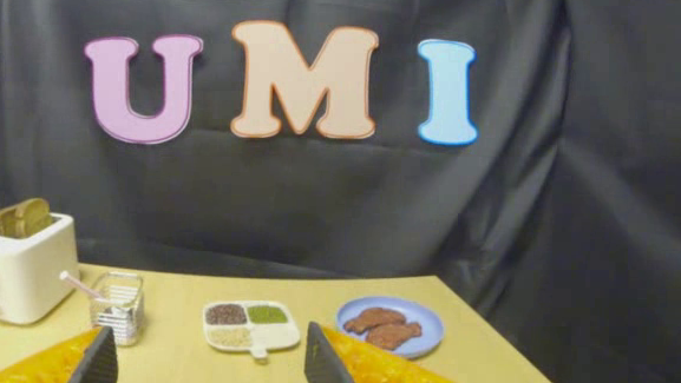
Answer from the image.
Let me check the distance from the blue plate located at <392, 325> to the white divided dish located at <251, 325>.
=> About 23.5 centimetres.
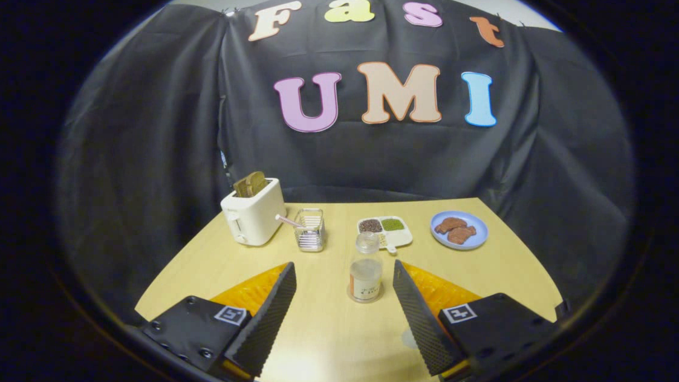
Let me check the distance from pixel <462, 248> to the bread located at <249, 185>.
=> About 64.4 centimetres.
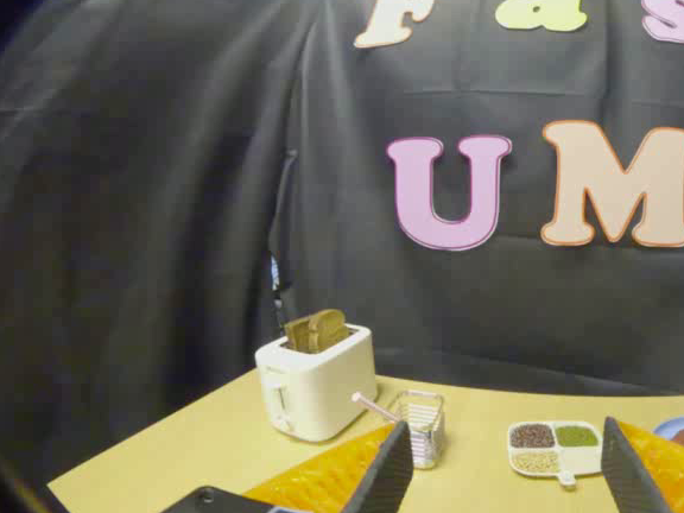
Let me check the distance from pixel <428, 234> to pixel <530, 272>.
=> About 25.2 centimetres.
